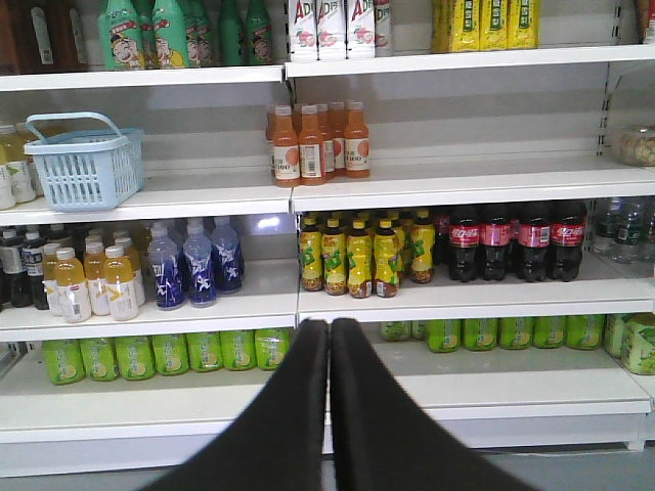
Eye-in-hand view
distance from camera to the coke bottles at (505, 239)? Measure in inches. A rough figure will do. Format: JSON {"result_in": 53}
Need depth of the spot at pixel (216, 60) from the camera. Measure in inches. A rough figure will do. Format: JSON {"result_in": 54}
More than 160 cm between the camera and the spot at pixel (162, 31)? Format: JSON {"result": false}
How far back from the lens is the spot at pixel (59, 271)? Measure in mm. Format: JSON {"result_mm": 1218}
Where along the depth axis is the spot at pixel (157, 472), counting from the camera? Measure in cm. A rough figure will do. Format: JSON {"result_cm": 133}
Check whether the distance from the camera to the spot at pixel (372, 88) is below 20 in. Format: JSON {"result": false}
